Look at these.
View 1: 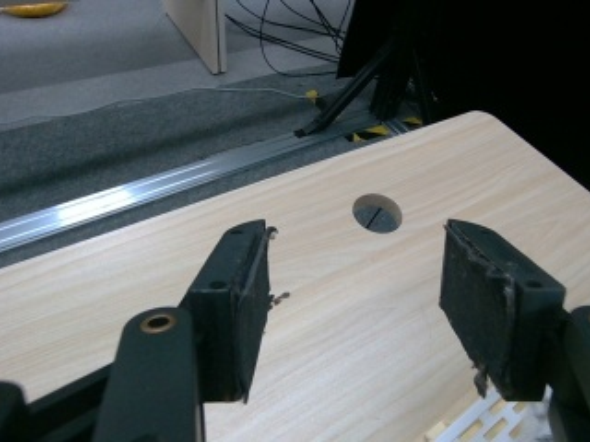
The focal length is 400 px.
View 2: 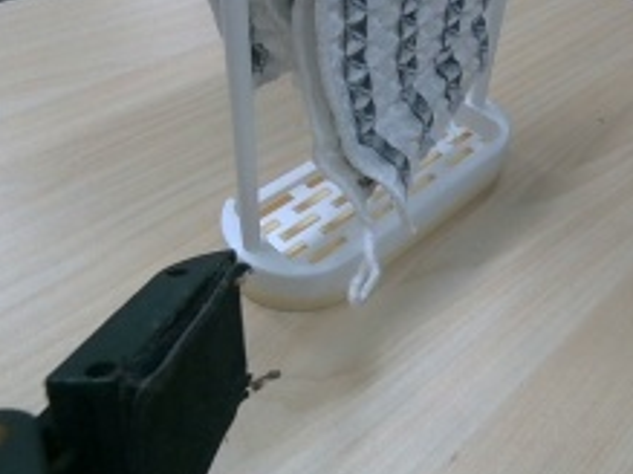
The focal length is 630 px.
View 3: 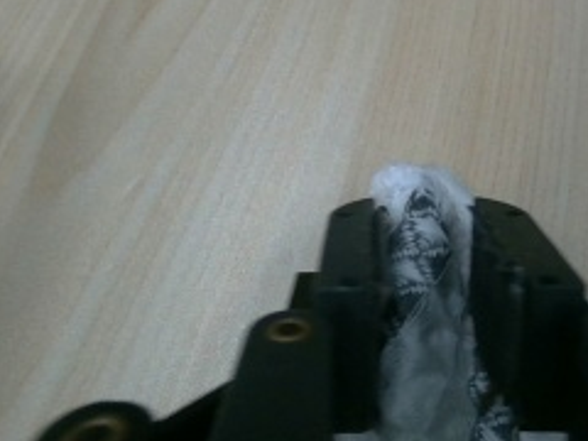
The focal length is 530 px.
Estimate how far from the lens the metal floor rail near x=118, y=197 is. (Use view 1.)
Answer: 1.15 m
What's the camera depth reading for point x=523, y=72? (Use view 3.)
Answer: 0.13 m
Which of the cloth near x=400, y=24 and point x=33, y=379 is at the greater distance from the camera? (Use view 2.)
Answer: point x=33, y=379
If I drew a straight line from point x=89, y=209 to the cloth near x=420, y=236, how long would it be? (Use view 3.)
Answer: 0.08 m
